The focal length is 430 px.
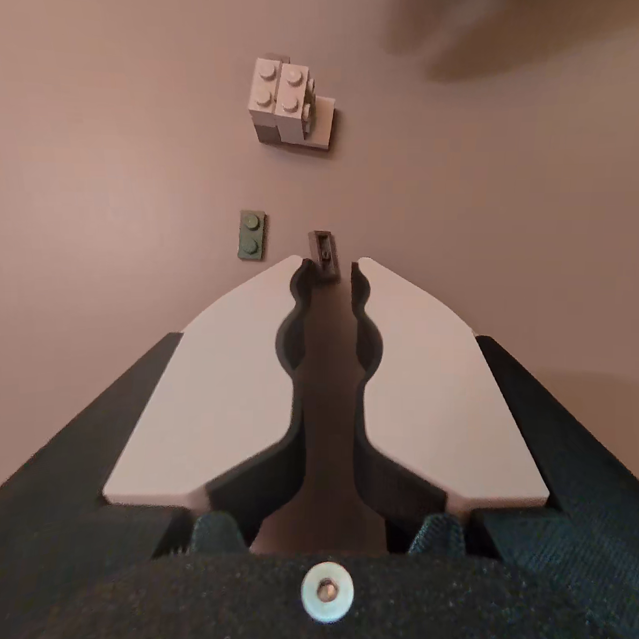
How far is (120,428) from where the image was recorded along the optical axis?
0.244ft

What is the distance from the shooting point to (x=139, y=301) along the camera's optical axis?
146mm

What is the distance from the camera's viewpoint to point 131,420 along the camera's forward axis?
2.99 inches

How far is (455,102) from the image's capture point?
5.73 inches

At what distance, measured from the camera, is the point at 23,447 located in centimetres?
14.7

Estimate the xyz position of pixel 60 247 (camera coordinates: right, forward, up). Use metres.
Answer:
(-0.086, 0.146, 0.025)

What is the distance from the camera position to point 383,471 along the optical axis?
0.07 meters

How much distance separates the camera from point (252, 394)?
81 millimetres

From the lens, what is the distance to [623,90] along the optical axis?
145mm

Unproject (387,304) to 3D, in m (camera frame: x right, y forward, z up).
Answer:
(0.017, 0.104, 0.004)

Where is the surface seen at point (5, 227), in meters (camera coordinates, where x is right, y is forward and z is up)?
(-0.105, 0.146, 0.031)

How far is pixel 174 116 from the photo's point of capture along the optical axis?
0.15m

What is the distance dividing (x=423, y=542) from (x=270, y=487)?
0.03 meters

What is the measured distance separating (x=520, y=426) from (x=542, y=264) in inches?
3.58

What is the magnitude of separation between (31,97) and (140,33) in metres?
0.04

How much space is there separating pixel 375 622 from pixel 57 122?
0.554ft
